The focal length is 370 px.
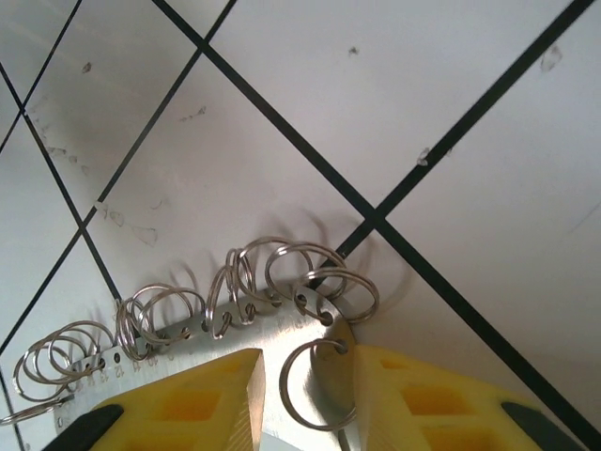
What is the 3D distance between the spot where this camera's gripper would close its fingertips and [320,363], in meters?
0.014

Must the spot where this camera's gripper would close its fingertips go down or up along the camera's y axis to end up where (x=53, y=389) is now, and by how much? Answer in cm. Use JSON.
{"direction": "down", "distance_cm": 4.1}

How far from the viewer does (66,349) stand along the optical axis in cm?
17.0

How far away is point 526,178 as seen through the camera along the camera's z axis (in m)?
0.087

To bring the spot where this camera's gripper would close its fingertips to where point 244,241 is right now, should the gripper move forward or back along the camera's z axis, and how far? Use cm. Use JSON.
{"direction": "forward", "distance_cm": 3.3}

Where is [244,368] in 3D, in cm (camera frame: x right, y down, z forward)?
(-1.2, 2.9, 7.8)

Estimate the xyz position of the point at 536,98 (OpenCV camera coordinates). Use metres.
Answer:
(0.056, -0.031, 0.087)

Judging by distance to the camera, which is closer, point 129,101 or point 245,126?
point 245,126

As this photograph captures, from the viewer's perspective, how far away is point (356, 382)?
0.090m

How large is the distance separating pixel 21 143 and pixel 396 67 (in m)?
0.215

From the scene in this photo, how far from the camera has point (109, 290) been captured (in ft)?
0.521

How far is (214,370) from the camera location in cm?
7.7

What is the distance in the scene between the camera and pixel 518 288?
8.6 cm

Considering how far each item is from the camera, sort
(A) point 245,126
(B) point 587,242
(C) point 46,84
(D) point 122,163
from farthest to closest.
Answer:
(C) point 46,84
(D) point 122,163
(A) point 245,126
(B) point 587,242

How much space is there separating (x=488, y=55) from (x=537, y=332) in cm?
6.8

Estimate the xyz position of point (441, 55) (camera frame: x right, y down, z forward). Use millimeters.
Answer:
(38, -47, 99)

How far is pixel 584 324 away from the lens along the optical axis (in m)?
0.079

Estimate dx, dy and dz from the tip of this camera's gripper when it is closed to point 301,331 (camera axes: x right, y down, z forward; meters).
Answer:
(-0.002, -0.004, 0.017)

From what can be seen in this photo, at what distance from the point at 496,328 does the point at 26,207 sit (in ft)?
0.750

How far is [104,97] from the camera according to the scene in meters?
0.174

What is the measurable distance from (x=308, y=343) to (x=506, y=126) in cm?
7.8

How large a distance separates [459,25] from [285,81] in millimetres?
54

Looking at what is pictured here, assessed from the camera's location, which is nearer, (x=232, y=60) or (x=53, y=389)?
(x=232, y=60)

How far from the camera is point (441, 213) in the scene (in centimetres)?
9.6

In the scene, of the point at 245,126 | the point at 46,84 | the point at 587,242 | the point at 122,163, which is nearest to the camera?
the point at 587,242

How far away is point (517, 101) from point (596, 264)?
0.042 m

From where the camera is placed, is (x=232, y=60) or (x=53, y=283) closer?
(x=232, y=60)
